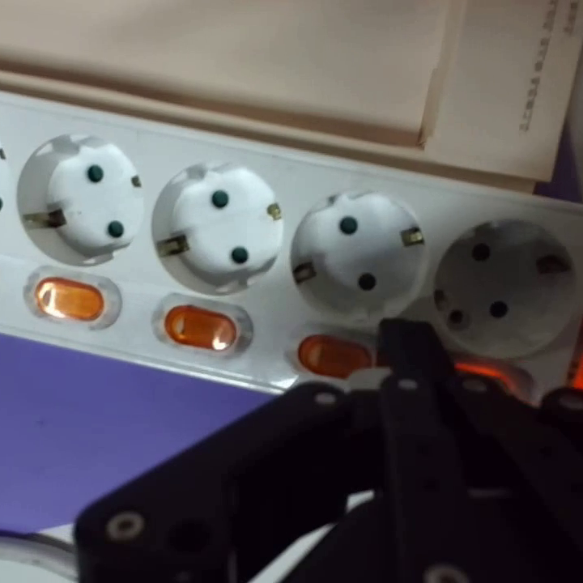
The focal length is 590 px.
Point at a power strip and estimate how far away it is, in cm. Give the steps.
Location: (149, 221)
Edges: (242, 384), (288, 149)
Span in the image = √((288 - 242)² + (384 - 149)²) = 239 px
Physical span ≈ 7.2 cm
Depth = focal length × physical span / span in the image = 590 × 7.2 / 239 = 17.8 cm
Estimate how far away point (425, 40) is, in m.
0.194
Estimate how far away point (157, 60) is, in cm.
20.3
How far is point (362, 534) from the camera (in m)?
0.088
